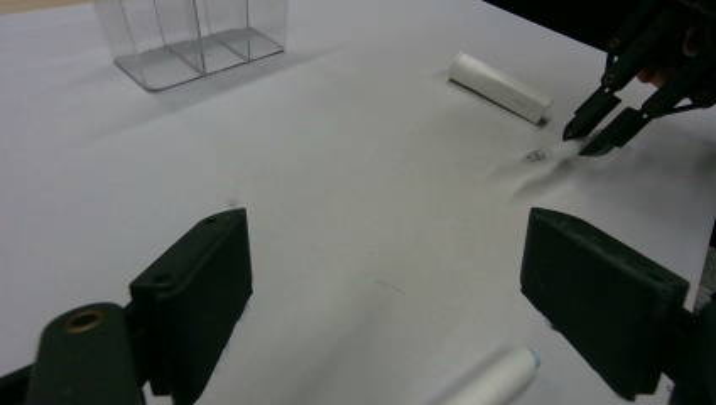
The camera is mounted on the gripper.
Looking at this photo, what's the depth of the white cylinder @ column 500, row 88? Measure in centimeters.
~30.9cm
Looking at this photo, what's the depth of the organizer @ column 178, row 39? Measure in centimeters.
~24.7cm
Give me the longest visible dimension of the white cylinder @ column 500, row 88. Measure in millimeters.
~87mm
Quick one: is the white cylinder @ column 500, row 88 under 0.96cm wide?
no
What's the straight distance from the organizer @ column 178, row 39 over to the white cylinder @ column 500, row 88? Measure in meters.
~0.252m
